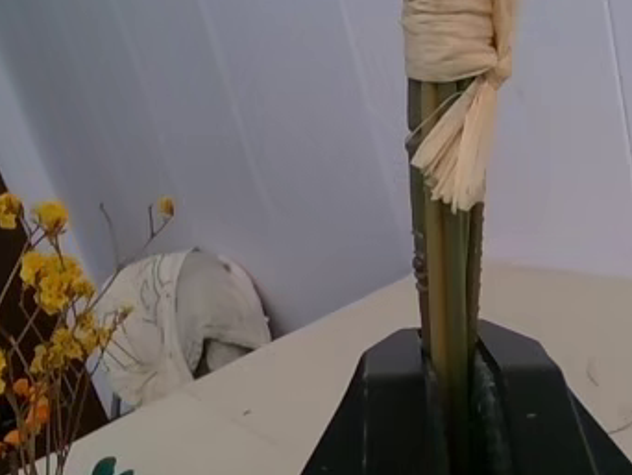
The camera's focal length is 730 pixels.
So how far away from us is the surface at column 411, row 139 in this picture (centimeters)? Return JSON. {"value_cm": 7.5}
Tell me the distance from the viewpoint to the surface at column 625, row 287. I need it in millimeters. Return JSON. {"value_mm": 700}
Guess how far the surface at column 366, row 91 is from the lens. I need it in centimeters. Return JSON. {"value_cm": 91.4}
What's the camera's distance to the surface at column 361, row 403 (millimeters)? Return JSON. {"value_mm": 72}
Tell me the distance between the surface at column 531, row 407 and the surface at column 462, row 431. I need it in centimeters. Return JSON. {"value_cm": 1.1}
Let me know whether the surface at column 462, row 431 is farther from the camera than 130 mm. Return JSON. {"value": false}
